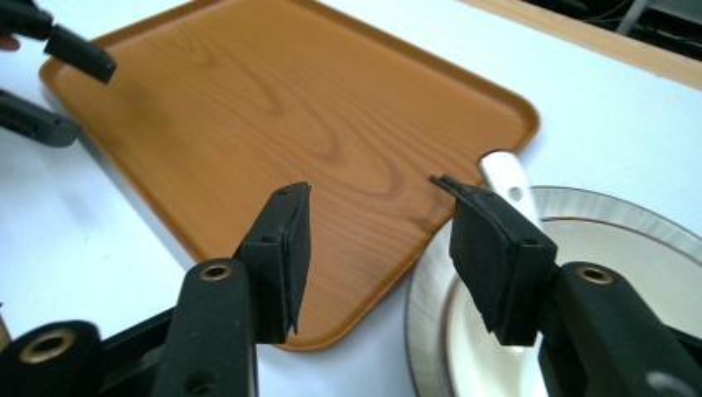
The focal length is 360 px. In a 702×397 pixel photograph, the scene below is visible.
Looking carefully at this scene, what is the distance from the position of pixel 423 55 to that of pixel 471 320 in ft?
0.885

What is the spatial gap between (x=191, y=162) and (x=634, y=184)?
0.321 metres

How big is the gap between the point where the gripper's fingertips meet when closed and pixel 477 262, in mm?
35

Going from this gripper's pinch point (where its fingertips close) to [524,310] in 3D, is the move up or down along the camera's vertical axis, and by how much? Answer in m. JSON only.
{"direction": "down", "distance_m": 0.017}

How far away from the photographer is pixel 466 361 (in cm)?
12.4

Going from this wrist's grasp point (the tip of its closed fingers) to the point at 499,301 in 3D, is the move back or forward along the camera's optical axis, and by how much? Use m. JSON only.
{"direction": "back", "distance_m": 0.035}

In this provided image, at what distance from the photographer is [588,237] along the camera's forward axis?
152mm

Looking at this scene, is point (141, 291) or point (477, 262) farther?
point (141, 291)

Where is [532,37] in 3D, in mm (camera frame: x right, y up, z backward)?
(186, 165, -365)

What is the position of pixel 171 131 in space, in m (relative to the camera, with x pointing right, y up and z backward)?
(-0.144, 0.054, -0.289)

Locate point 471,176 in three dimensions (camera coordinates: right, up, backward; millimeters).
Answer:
(86, 16, -257)

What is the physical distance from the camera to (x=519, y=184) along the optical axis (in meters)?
0.146

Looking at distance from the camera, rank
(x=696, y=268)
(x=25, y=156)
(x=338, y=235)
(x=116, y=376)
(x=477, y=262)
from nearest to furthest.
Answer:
1. (x=116, y=376)
2. (x=477, y=262)
3. (x=696, y=268)
4. (x=338, y=235)
5. (x=25, y=156)

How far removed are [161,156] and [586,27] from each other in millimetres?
438

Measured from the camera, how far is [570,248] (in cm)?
15.6

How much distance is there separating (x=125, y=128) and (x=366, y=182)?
0.669 feet

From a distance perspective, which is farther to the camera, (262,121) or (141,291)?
(262,121)

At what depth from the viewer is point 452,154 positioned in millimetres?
269

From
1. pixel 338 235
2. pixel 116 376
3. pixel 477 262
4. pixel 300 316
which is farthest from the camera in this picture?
pixel 338 235

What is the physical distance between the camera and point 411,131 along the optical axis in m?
0.284

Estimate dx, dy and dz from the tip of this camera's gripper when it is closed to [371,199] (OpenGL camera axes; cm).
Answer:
(0.6, 0.6, -13.4)

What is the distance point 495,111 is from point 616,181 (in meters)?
0.101

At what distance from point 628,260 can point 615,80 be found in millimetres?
249

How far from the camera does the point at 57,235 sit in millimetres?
233

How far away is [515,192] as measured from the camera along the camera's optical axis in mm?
145

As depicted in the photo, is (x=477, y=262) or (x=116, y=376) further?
(x=477, y=262)

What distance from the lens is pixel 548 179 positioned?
256 mm
